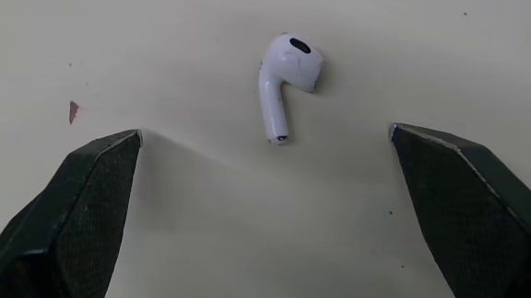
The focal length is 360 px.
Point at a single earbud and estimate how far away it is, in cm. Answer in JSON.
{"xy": [289, 71], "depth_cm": 10.1}
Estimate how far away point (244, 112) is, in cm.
10.6
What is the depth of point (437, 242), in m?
0.079
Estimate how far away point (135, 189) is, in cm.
10.6
